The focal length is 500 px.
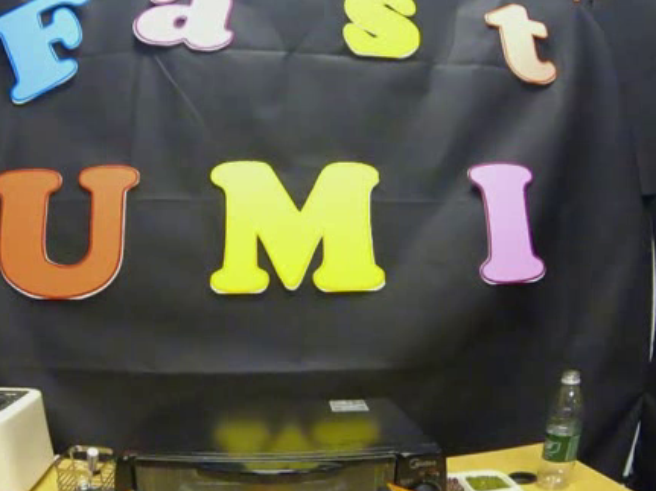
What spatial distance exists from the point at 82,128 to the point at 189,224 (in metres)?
0.33

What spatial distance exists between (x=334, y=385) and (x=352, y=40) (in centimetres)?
83.8

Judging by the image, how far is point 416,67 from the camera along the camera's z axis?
3.373 feet

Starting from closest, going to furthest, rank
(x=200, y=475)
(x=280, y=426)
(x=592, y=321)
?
(x=200, y=475), (x=280, y=426), (x=592, y=321)

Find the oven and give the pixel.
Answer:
(277,488)

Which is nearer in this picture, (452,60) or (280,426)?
(280,426)

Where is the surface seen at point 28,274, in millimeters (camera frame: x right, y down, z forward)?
(-570, 52, 803)

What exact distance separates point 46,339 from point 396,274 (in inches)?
27.10

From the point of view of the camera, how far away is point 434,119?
101.6cm

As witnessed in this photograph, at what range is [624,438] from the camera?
0.91m

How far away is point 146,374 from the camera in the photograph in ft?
2.65

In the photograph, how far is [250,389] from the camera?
837 mm

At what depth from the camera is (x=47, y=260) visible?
817 millimetres

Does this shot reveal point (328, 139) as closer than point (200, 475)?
No

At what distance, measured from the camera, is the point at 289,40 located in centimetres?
99.3

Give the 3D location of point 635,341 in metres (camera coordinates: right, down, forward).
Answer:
(0.719, 0.227, 0.944)

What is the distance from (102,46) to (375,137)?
2.096 ft

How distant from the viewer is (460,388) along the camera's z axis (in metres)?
0.91
